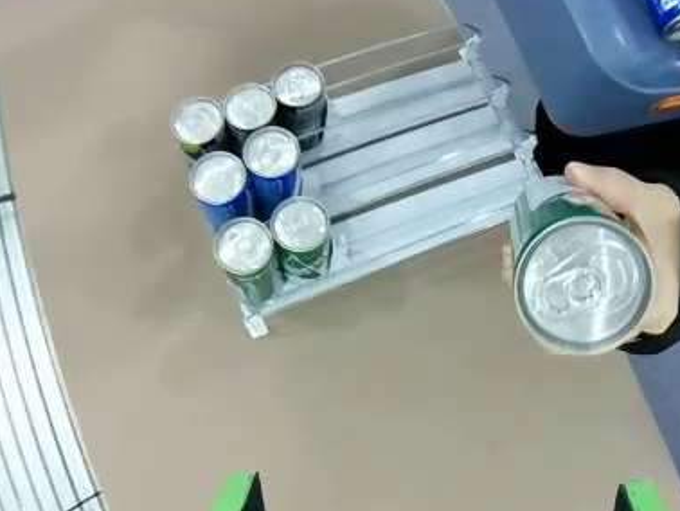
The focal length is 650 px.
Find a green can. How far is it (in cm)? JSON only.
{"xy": [303, 233], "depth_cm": 55.8}
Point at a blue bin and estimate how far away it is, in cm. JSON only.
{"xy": [605, 76], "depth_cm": 39.8}
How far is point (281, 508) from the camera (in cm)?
64.1
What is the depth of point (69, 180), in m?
0.680
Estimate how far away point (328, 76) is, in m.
0.748
